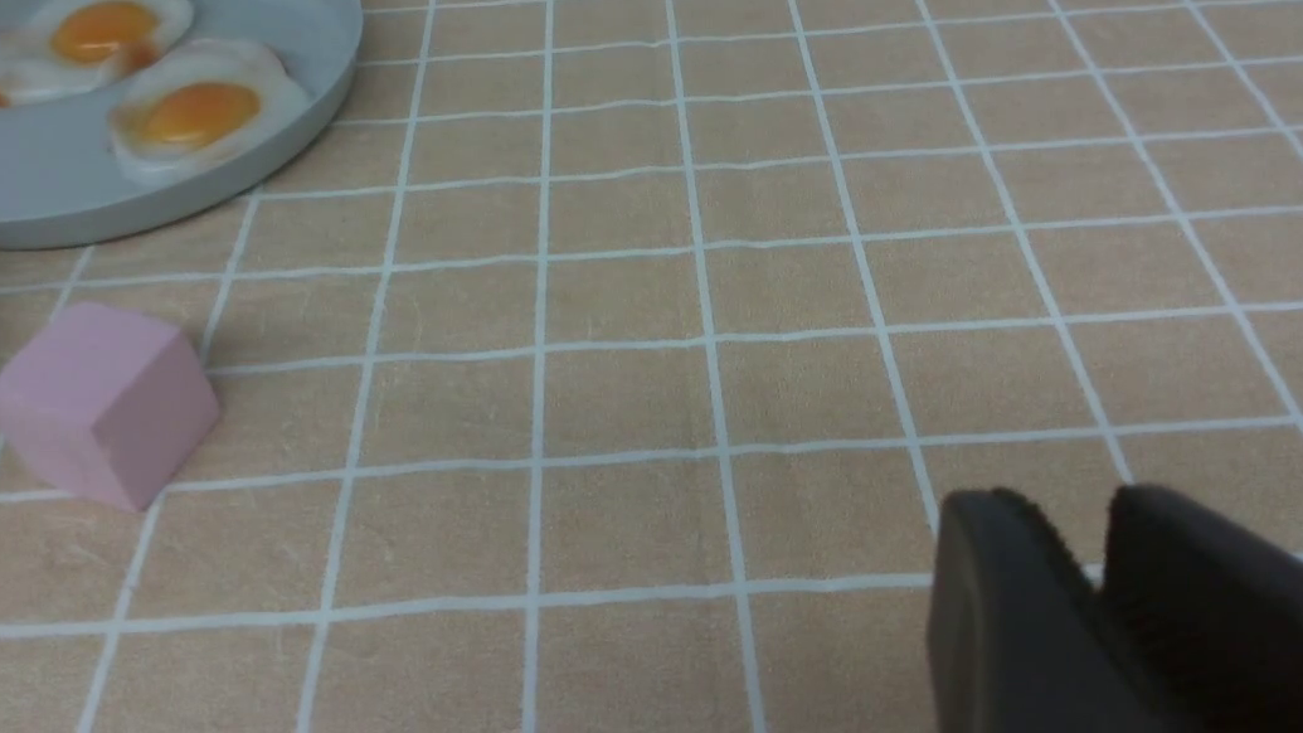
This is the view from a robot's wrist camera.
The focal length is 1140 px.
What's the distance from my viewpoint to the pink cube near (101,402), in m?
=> approximately 0.267 m
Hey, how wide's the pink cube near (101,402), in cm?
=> approximately 4.7 cm
